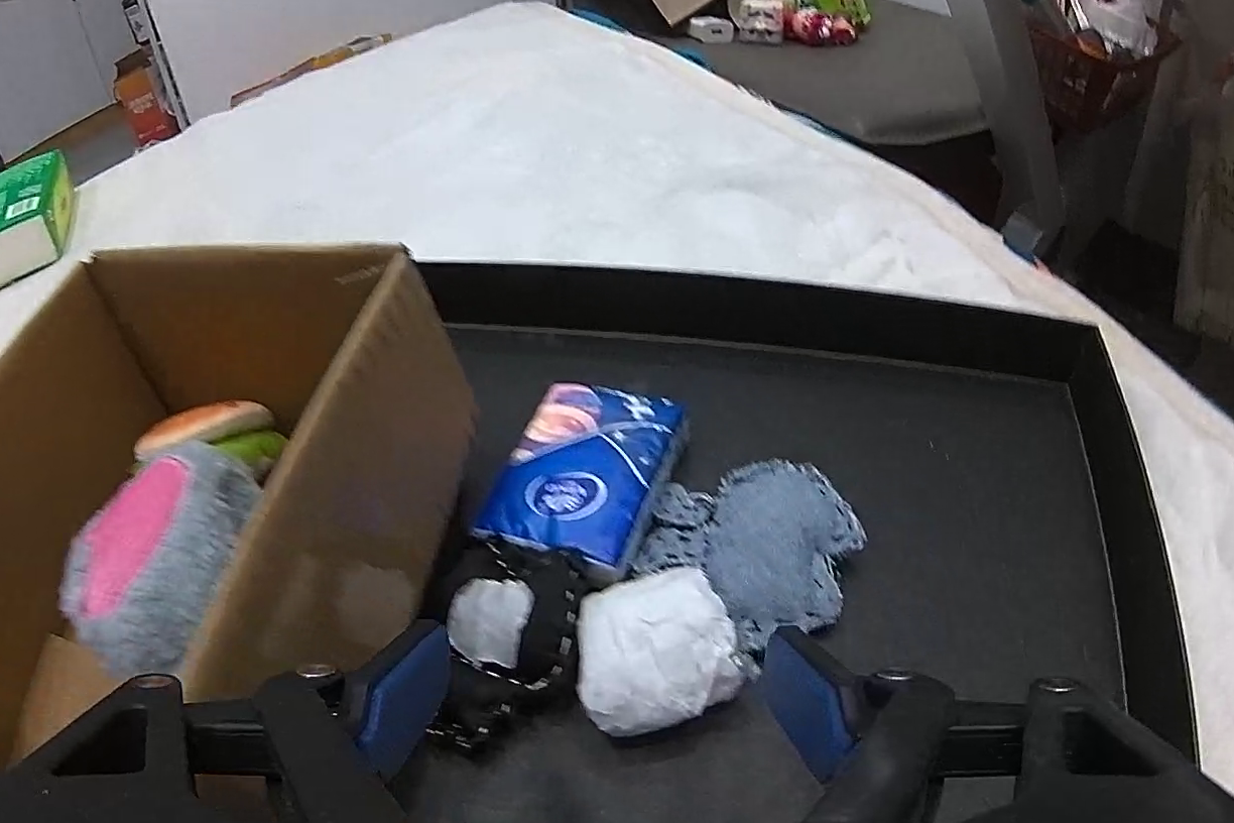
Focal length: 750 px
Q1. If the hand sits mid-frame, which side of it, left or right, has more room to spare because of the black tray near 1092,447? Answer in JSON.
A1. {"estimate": "left"}

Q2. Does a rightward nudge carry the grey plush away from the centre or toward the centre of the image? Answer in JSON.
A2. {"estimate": "toward the centre"}

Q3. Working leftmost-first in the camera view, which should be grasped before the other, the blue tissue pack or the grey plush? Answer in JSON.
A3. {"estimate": "the grey plush"}

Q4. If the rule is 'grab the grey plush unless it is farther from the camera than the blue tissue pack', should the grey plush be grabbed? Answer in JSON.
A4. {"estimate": "yes"}

